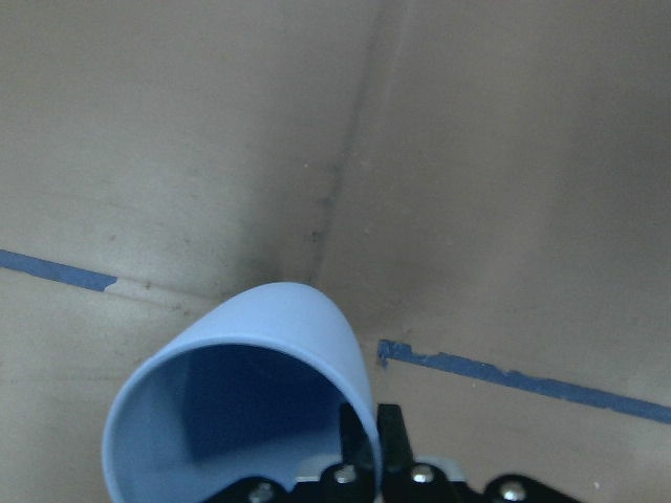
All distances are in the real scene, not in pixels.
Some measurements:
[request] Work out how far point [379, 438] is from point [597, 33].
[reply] About 23.8 centimetres.
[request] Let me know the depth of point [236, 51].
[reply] About 25.0 centimetres.
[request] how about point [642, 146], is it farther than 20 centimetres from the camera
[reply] Yep.
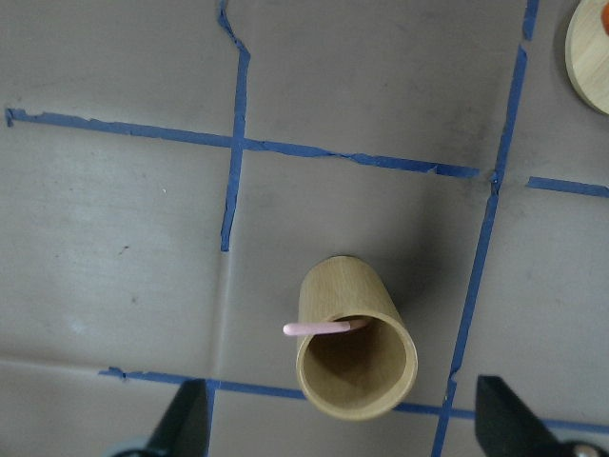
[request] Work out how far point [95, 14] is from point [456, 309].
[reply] About 41.7 centimetres.
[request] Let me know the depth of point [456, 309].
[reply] About 42.3 centimetres.
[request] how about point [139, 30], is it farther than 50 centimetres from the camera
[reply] Nope.
